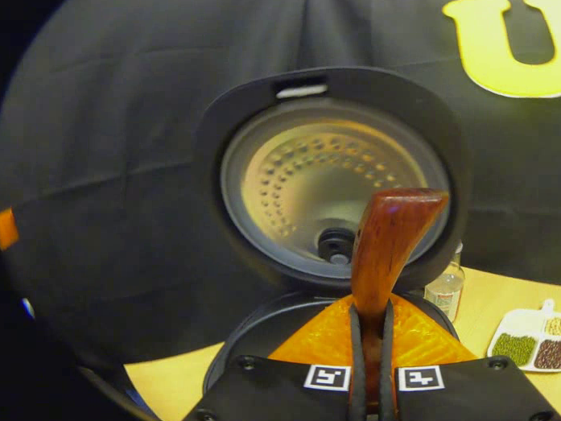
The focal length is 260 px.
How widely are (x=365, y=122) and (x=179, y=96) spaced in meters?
0.701

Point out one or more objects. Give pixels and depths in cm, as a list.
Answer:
- wooden spoon (386, 245): 8.8 cm
- rice cooker (330, 173): 18.2 cm

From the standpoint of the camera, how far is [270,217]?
0.232 m

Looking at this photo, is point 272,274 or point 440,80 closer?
point 272,274

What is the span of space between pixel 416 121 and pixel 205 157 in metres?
0.157

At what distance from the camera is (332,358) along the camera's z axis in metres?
0.080

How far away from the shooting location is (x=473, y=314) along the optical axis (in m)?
0.341

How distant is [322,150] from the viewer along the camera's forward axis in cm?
16.8

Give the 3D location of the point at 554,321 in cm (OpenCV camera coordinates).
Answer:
(42.0, 24.9, 20.7)

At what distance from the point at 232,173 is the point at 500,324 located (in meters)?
0.473

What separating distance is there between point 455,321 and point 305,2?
1.226 metres

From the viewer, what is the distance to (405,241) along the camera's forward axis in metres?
0.086

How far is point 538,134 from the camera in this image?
0.291m

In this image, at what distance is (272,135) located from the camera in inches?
6.72

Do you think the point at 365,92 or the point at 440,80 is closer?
the point at 365,92

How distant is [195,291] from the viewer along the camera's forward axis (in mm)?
754

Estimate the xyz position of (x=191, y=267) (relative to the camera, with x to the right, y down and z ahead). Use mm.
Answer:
(-284, 196, 745)
